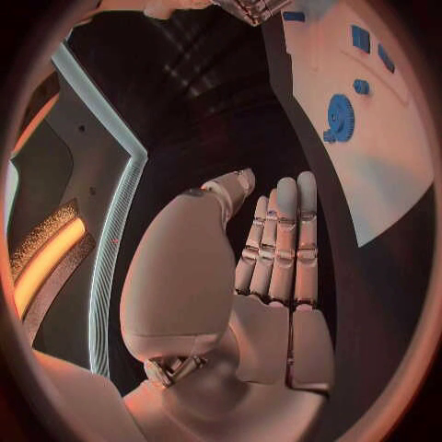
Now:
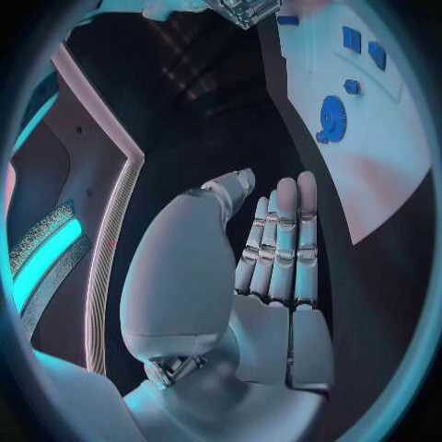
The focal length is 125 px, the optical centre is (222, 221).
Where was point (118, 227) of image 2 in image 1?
[122, 225]
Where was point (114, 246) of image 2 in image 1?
[118, 244]
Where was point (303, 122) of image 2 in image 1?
[309, 120]
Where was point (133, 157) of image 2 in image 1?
[136, 155]
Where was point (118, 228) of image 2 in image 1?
[122, 226]
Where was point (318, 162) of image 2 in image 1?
[324, 162]
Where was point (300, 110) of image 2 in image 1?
[306, 109]
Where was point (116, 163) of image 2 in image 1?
[119, 161]
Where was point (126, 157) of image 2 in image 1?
[129, 155]
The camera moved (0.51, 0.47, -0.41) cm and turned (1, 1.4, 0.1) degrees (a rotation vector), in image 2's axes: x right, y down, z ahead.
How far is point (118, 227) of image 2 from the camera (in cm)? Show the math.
Match in image 1: (122, 225)
Lens distortion: too large to triangulate
Depth ≈ 128.0 cm
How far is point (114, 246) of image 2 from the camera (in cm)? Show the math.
Match in image 1: (118, 244)
Lens distortion: too large to triangulate
Depth ≈ 122.8 cm
